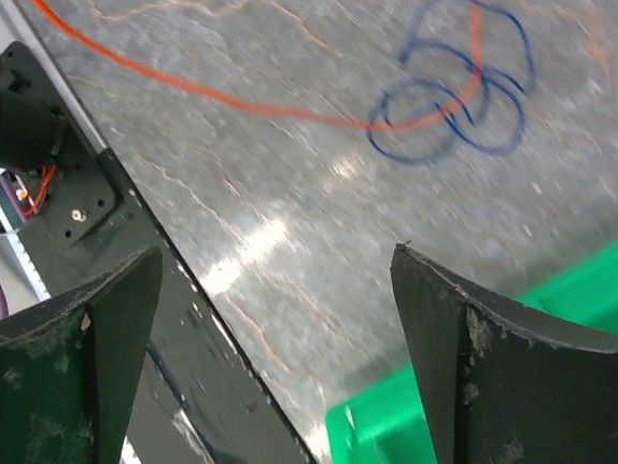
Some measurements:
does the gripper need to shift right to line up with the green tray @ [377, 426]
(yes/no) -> Yes
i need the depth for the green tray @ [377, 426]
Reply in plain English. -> 226 millimetres from the camera.
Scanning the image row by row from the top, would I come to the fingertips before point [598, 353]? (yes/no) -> Yes.
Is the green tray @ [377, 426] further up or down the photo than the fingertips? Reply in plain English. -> The green tray @ [377, 426] is further down in the photo.
